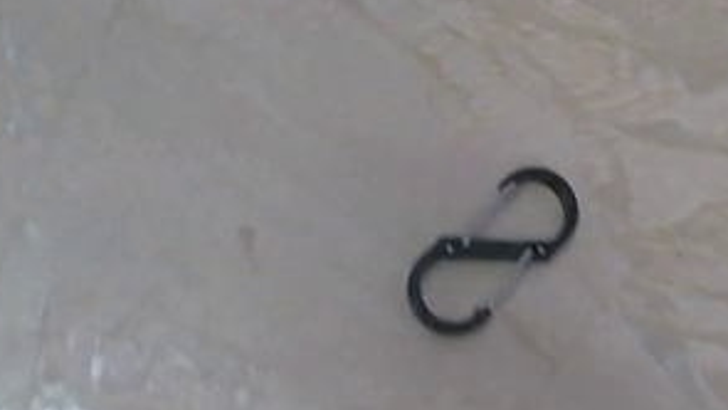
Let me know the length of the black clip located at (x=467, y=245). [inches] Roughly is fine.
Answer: 2 in
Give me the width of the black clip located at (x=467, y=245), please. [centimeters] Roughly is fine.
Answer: 2 cm
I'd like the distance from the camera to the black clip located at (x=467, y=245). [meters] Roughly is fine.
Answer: 0.24 m
